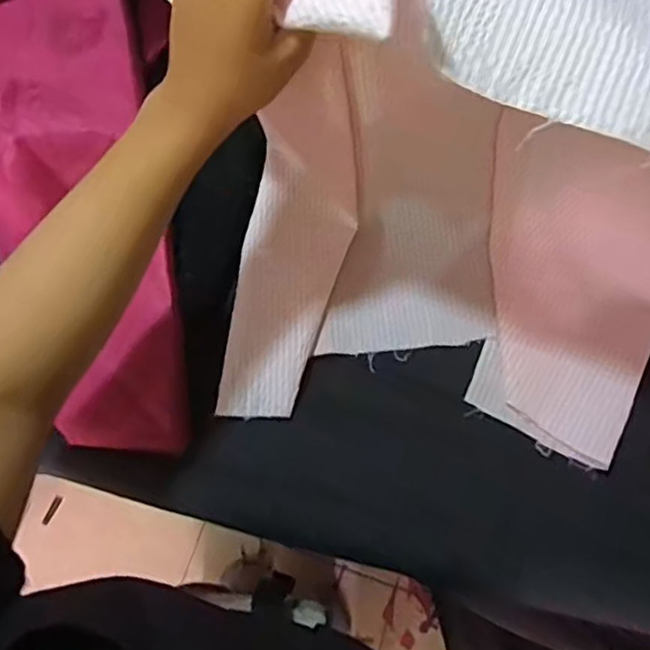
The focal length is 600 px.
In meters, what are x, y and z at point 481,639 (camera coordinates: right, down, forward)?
(0.205, 0.401, 0.880)

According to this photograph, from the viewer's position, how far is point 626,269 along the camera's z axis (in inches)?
20.61

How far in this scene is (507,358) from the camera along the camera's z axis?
505 millimetres

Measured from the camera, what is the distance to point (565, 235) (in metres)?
0.52

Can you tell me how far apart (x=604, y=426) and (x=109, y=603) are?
38.3 centimetres

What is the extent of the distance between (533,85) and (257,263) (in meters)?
0.28

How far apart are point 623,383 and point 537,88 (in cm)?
30.6

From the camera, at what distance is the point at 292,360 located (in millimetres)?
494

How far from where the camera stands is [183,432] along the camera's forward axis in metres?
0.48

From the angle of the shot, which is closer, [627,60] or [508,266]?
[627,60]

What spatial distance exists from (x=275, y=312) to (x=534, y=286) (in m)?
0.24

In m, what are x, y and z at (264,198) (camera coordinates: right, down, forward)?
(-0.052, -0.113, 0.503)

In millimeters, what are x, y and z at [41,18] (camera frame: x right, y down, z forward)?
(-250, -272, 480)

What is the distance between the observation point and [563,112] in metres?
0.28

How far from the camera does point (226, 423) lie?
496 millimetres

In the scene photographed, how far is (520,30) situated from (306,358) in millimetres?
302

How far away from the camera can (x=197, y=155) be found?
12.51 inches

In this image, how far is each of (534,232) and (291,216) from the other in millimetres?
213

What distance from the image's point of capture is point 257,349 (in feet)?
1.62

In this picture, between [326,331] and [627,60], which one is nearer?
[627,60]
